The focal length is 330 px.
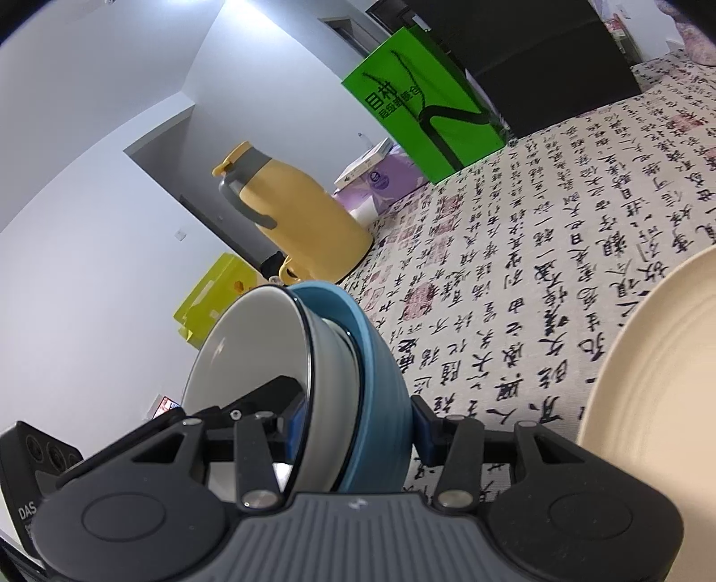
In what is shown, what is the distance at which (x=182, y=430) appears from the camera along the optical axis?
80 mm

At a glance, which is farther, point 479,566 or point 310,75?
point 310,75

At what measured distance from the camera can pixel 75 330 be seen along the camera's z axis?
181.9cm

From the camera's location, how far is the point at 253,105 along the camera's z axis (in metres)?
2.669

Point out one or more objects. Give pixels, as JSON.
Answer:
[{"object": "cream plate", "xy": [648, 380]}]

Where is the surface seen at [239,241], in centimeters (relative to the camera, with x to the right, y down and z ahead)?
(-167.3, -114.3, 435.8)

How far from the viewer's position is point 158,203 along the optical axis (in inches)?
96.85

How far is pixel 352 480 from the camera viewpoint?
92 millimetres

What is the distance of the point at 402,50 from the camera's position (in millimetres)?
415

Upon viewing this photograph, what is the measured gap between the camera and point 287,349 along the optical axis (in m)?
0.173

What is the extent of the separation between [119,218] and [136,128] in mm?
1091

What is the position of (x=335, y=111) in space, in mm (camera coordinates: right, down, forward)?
(-209, -1896, 2533)

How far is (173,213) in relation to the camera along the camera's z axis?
2.550 metres

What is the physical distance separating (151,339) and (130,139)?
2.009 m

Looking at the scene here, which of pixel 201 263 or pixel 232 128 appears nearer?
pixel 201 263

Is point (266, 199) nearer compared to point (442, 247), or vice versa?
point (442, 247)

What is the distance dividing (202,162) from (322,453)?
434.5cm

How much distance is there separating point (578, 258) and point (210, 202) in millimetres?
4577
